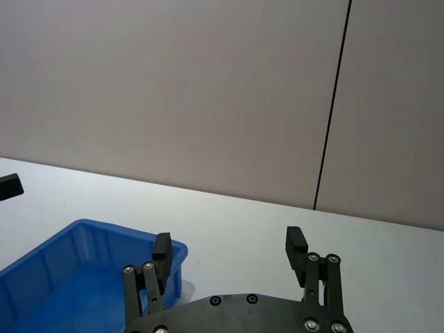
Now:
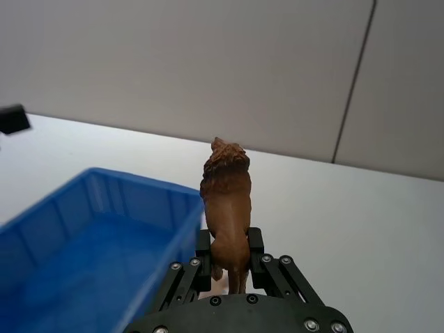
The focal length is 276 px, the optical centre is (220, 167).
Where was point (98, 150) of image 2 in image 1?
[91, 199]
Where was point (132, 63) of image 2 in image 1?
[126, 118]
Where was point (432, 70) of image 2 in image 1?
[393, 125]
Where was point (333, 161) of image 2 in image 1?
[314, 207]
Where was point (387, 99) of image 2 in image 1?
[358, 150]
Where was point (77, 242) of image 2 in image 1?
[61, 292]
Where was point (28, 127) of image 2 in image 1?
[22, 192]
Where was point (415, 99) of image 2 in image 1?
[382, 150]
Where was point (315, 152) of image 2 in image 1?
[297, 198]
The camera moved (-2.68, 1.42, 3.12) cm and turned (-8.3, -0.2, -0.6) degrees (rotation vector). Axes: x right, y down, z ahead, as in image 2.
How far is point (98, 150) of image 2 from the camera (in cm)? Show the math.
Match in image 1: (91, 199)
Lens distortion: small
With the camera's turn undone = (91, 199) rotated by (8.3, 0.2, 0.6) degrees = (93, 158)
Parallax in y = 158 - 150 = 8 px, too small to triangulate
Depth ≈ 55.7 cm
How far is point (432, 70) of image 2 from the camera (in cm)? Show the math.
Match in image 1: (393, 125)
Lens distortion: small
With the camera's turn undone = (393, 125) rotated by (8.3, 0.2, 0.6) degrees = (401, 85)
Parallax in x = 401 - 432 = -31 px
Pixels from centre = 401 - 220 = 181 px
Depth = (focal length · move right - pixels from centre · move ahead) / parallax = (276 · (-2.68) - 181 · 3.12) / (-31) = (-739.68 - 564.72) / (-31) = -1304.4 / (-31) = 42.1 cm
